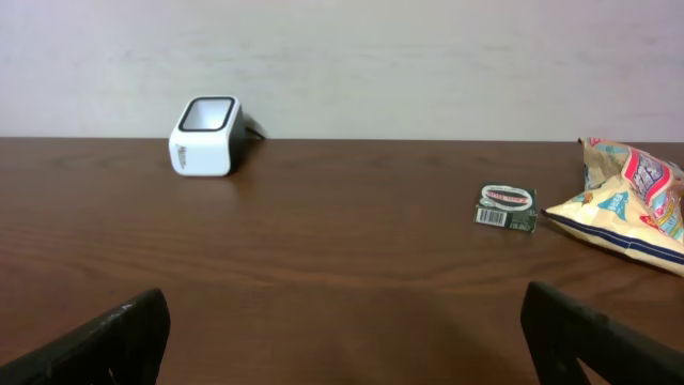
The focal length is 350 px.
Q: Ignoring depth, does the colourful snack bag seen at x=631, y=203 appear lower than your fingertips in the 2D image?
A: No.
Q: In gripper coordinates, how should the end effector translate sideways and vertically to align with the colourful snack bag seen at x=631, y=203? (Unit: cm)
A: Right: 29.9 cm, then down: 8.7 cm.
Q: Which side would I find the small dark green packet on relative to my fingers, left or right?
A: Right.
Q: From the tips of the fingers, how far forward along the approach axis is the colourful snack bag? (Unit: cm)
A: 24.6 cm.
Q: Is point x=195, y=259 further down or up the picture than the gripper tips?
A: Up.
